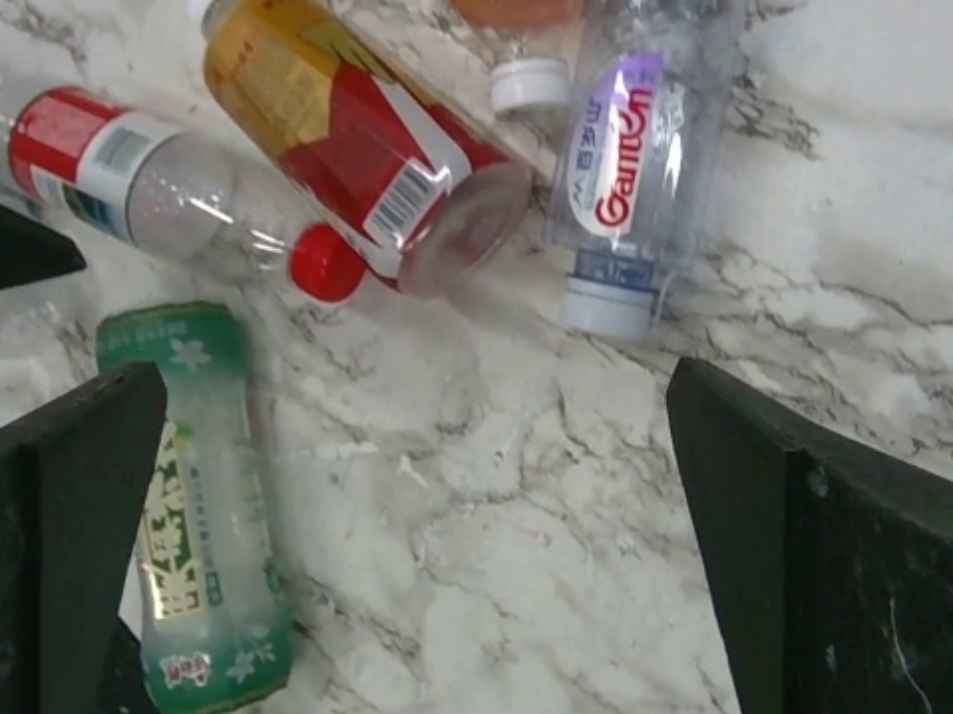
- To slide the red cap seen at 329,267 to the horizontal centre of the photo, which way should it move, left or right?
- right
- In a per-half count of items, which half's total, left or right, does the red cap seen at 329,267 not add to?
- right
